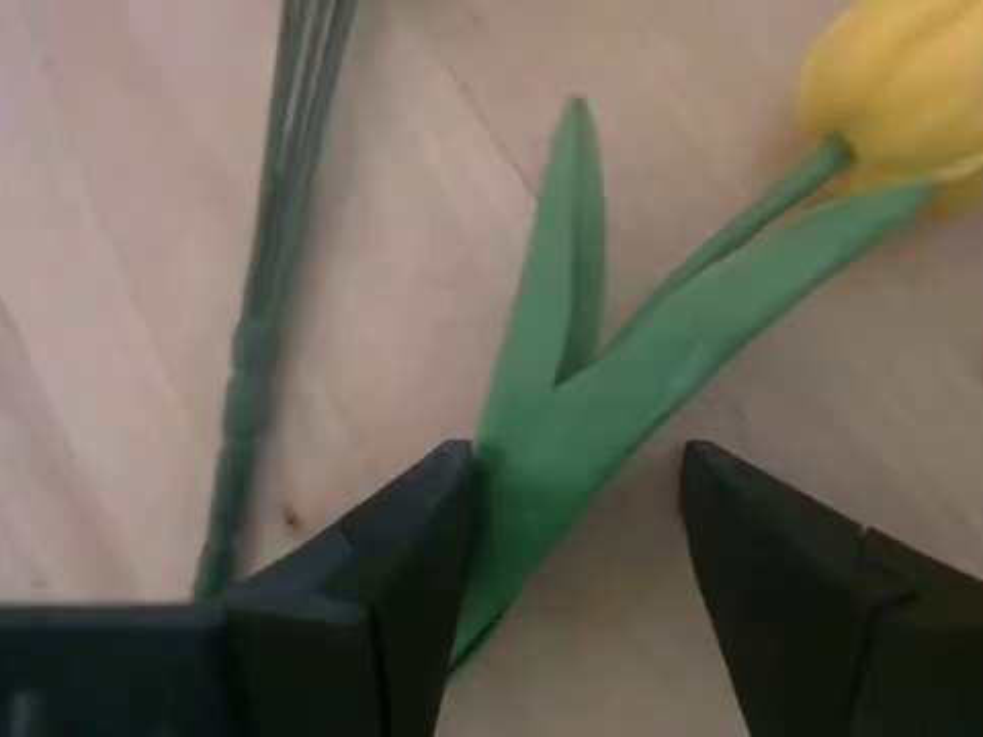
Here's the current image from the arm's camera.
Measured at the fingertips, my distance to the yellow tulip at x=963, y=84 is seven centimetres.
